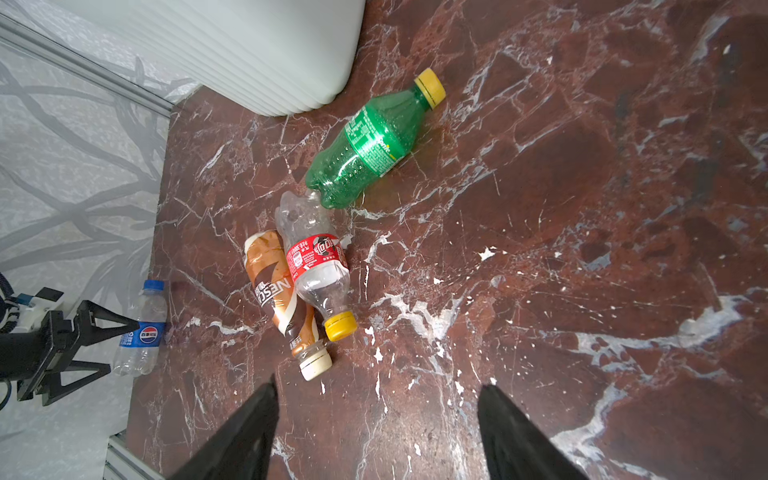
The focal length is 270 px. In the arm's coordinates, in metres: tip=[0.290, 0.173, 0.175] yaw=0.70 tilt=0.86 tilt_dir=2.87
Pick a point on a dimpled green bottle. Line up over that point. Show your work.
Dimpled green bottle: pixel (377, 139)
Where the gripper would land: (477, 341)
Error right in the image ≈ -0.063 m
Error up in the image ≈ 0.171 m
Image right, in the arm's axes = (cos(yaw), sin(yaw)) = (cos(0.70), sin(0.70)) = (0.765, 0.644)
Image up, in the arm's axes = (-sin(yaw), cos(yaw)) = (-0.644, 0.765)
Move = error right × image right + error up × image up = -0.063 × (0.765, 0.644) + 0.171 × (-0.644, 0.765) = (-0.158, 0.090) m
New position = tip + move = (0.290, 0.173) + (-0.158, 0.090) = (0.132, 0.263) m
Distance to move = √((-0.158)² + 0.090²) = 0.182 m
Lined up to begin with (within 0.02 m)? 0.182 ≥ 0.02, so no
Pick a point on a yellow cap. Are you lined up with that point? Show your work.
Yellow cap: pixel (428, 82)
Where the gripper would land: (477, 341)
Error right in the image ≈ -0.015 m
Error up in the image ≈ 0.213 m
Image right, in the arm's axes = (cos(yaw), sin(yaw)) = (cos(0.70), sin(0.70)) = (0.765, 0.644)
Image up, in the arm's axes = (-sin(yaw), cos(yaw)) = (-0.644, 0.765)
Move = error right × image right + error up × image up = -0.015 × (0.765, 0.644) + 0.213 × (-0.644, 0.765) = (-0.149, 0.153) m
New position = tip + move = (0.290, 0.173) + (-0.149, 0.153) = (0.141, 0.326) m
Distance to move = √((-0.149)² + 0.153²) = 0.214 m
Lined up (within 0.02 m)? 0.214 ≥ 0.02, so no
